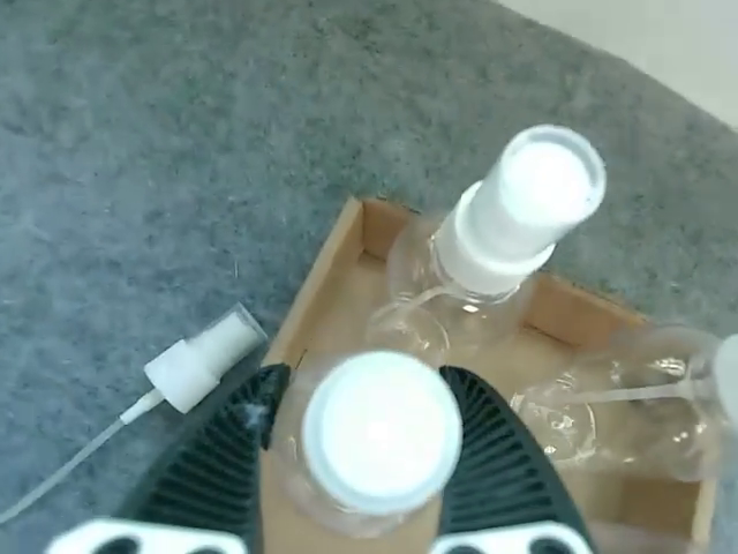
Prompt: How far is point (415, 100) from me, looking through this camera? Reply in plain English.
Response: About 26.2 centimeters.

Prompt: What is the range offset of point (52, 443) behind the capped spray bottle at (381, 444)? Reply in plain English.
Response: Point (52, 443) is 9.9 centimeters farther back.

Prompt: Tell me the distance between the capped spray bottle at (381, 444) and the cardboard box at (328, 271). Reply in plain English.
Response: Just about 10.1 centimeters.

Prompt: Looking at this photo, what's the depth of the cardboard box at (328, 271)? Reply in plain English.
Response: About 18.3 centimeters.

Prompt: Guess how far point (610, 239) is from the lens. Reply in plain English.
Response: Roughly 24.9 centimeters.

Prompt: the depth at point (189, 369)? Reply in plain English.
Response: 18.5 centimeters from the camera.

Prompt: Which lies at a shorter distance from the camera: point (703, 507) or point (514, 234)? Reply in plain English.
Response: Point (514, 234) is in front.

Prompt: What's the camera's distance to point (691, 285)? Reply in plain English.
Response: Maybe 24.6 centimeters.

